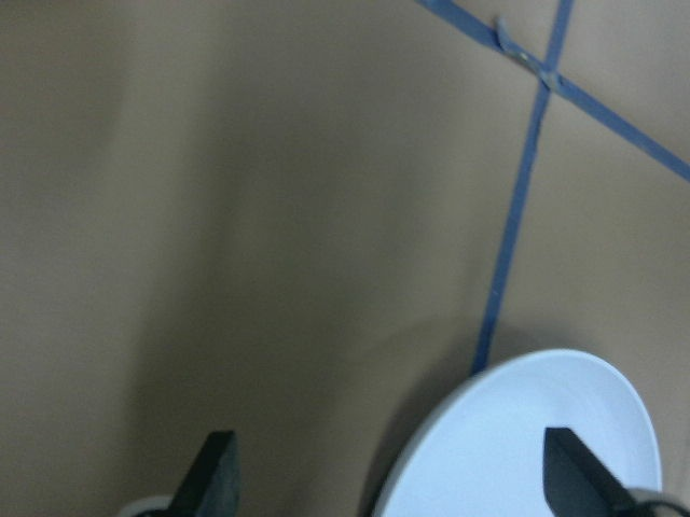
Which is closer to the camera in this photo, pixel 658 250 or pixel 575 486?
pixel 575 486

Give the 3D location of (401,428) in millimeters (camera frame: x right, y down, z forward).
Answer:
(25, 78, 233)

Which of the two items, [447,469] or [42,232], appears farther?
[447,469]

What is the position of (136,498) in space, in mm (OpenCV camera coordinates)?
(-78, 88, 185)

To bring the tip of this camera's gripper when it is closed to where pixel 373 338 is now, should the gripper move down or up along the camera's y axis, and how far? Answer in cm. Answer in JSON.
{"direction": "up", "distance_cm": 2.2}

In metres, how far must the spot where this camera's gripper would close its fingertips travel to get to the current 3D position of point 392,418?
0.07

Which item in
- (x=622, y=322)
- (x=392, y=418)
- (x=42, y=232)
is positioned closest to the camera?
(x=42, y=232)

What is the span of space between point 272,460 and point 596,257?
0.679ft

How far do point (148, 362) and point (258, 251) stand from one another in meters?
0.06

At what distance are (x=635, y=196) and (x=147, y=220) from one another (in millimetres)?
270

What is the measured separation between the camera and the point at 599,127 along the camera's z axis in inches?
11.02

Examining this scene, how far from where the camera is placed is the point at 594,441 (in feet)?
0.95

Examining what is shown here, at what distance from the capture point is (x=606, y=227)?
286mm

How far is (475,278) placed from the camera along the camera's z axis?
0.25 metres

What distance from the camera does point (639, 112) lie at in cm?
29.5

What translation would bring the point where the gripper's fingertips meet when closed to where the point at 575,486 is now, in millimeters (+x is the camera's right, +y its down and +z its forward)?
(44, -1, -36)

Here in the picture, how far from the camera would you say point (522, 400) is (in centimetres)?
26.4

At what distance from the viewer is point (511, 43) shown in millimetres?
250

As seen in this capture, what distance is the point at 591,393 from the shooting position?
0.28 meters

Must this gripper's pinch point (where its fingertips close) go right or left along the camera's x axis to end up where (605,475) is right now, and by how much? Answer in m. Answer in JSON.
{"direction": "right", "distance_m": 0.048}

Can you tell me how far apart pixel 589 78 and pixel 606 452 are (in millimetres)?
216

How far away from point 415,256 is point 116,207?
12.7cm

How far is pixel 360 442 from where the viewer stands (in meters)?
0.23

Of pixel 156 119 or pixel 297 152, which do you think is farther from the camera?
pixel 297 152

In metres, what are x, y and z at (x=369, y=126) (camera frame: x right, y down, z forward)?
(0.009, -0.059, 0.218)

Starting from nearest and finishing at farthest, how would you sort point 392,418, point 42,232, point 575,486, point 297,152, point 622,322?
point 575,486
point 42,232
point 297,152
point 392,418
point 622,322

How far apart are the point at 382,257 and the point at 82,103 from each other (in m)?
0.13
